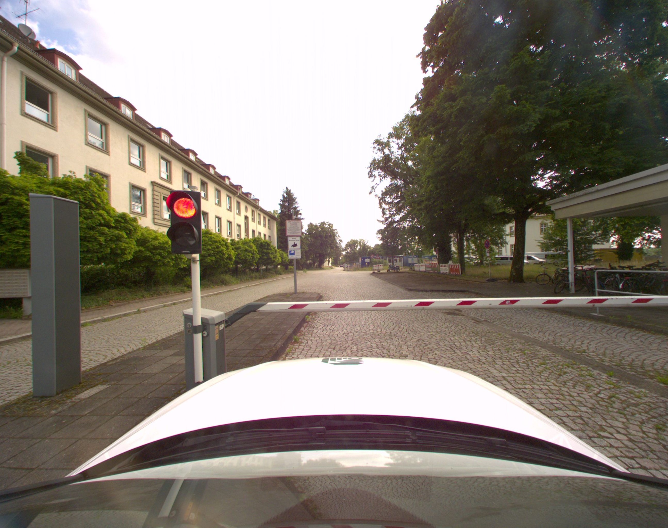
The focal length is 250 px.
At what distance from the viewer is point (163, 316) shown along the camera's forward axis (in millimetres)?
8488

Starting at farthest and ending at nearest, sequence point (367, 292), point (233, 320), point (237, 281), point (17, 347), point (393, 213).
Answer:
1. point (393, 213)
2. point (237, 281)
3. point (367, 292)
4. point (17, 347)
5. point (233, 320)

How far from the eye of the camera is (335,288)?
16513mm

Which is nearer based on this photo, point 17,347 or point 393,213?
point 17,347

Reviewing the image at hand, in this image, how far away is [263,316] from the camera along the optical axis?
6.69 m

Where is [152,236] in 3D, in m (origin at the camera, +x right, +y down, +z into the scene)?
(-9.99, -1.38, 13.40)

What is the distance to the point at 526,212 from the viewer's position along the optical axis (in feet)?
48.0

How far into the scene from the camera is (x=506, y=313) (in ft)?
25.4

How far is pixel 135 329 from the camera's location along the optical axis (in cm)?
673

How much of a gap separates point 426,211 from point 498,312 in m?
10.2

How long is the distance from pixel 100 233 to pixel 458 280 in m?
21.0

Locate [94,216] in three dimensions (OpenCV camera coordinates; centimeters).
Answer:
(-922, -171, 943)

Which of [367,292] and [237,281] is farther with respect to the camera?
[237,281]

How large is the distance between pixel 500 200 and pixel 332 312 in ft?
37.7

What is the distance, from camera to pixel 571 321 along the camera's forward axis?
20.8 ft

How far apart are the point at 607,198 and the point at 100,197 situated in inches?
719

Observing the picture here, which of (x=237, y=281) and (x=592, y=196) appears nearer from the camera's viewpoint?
(x=592, y=196)

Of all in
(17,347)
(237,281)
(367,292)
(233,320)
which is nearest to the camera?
(233,320)

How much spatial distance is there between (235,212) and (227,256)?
1793 cm

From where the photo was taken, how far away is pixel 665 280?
23.3 feet

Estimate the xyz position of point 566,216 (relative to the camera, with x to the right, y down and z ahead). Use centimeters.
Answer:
(899, -180, 988)

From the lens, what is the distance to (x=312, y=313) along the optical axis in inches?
311

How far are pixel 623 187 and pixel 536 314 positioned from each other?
484cm
